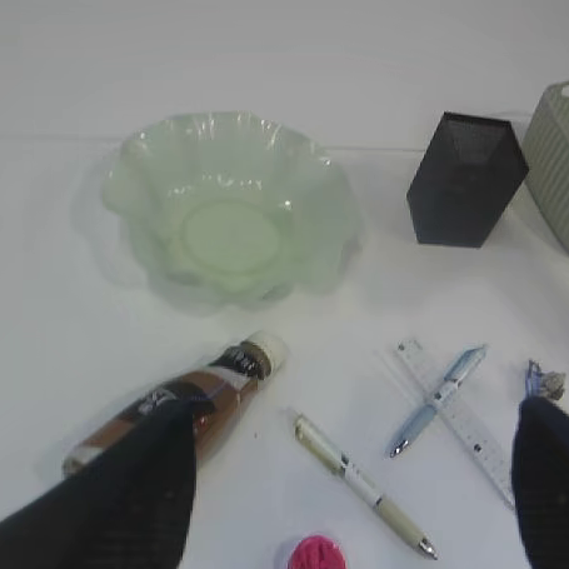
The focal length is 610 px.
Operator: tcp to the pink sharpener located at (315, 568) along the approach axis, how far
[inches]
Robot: 8.1 inches.
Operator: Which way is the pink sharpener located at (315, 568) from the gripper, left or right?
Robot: Left.
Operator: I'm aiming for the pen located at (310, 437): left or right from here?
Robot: Left.
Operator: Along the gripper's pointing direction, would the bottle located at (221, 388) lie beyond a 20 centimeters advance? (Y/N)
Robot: Y.
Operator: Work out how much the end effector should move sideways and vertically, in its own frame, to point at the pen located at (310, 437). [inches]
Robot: 1.1 inches left and 8.0 inches down.
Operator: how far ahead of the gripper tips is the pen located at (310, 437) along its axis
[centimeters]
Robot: 28.7 centimeters.
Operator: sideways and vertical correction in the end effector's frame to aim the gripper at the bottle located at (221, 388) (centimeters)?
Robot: 8.9 centimeters left and 15.1 centimeters down.
